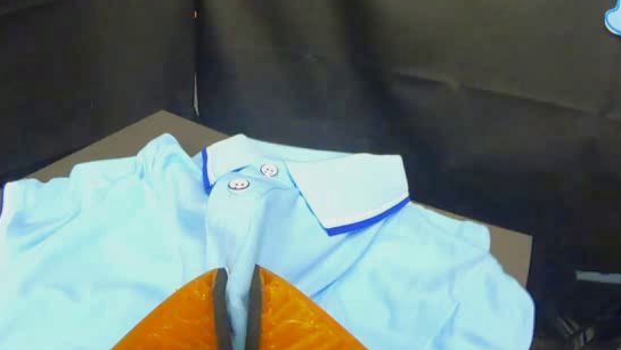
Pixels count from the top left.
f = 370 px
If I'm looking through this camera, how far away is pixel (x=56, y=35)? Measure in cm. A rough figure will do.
Approximately 56 cm.
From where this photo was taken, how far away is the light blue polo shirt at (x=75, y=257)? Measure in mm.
Approximately 180 mm.
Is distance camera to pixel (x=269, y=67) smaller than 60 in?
Yes.
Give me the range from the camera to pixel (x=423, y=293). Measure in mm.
Approximately 185 mm.
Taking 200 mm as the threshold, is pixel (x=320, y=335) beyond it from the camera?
No.
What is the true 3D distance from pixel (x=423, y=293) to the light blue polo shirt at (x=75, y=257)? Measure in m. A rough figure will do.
Approximately 0.19 m.
